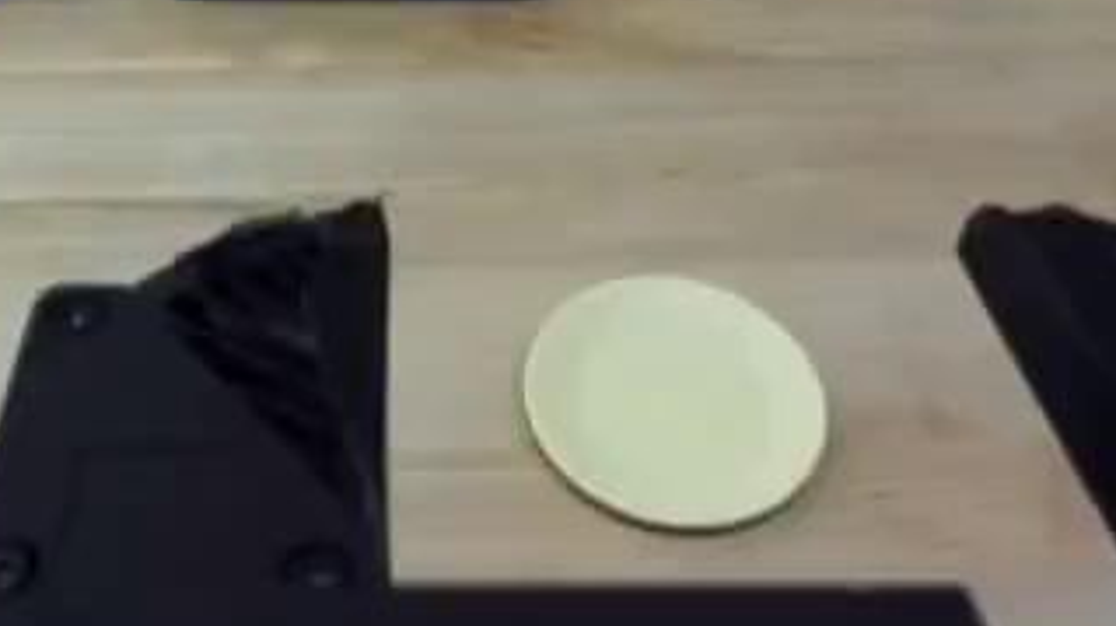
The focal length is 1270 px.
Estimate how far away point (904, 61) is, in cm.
64.7
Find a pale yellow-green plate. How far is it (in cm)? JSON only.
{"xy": [680, 396], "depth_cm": 49.5}
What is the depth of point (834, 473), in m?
0.475
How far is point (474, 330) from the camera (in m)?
0.527
